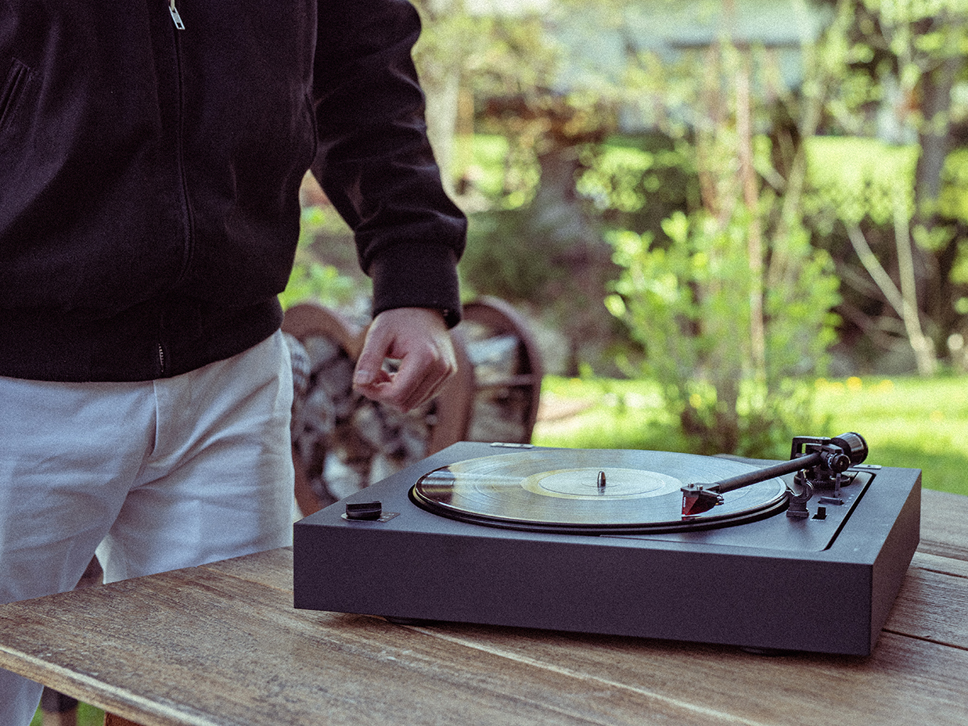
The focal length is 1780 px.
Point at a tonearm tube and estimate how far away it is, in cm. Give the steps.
Position in the image: (800, 461)
Edge pixels: (682, 503), (865, 444)
Apparent span = √((865 - 682)² + (503 - 444)²) = 192 px
True span ≈ 15.0 cm
Depth = focal length × true span / apparent span = 1780 × 15.0 / 192 = 139.1 cm
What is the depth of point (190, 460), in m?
1.62
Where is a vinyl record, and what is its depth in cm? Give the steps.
Position in the image: (592, 490)
Edge pixels: (412, 490), (786, 493)
Apparent span = √((786 - 412)² + (493 - 490)²) = 374 px
True span ≈ 29.1 cm
Depth = focal length × true span / apparent span = 1780 × 29.1 / 374 = 138.5 cm
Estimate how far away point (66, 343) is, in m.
1.52
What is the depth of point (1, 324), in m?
1.51
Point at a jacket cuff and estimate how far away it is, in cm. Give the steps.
Position in the image: (416, 279)
Edge pixels: (371, 267), (459, 292)
Apparent span = √((459 - 371)² + (292 - 267)²) = 91 px
True span ≈ 8.8 cm
Depth = focal length × true span / apparent span = 1780 × 8.8 / 91 = 172.1 cm
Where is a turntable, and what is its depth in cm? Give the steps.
Position in the image: (624, 541)
Edge pixels: (293, 541), (913, 541)
Apparent span = 913 - 293 = 620 px
True span ≈ 45.7 cm
Depth = focal length × true span / apparent span = 1780 × 45.7 / 620 = 131.2 cm
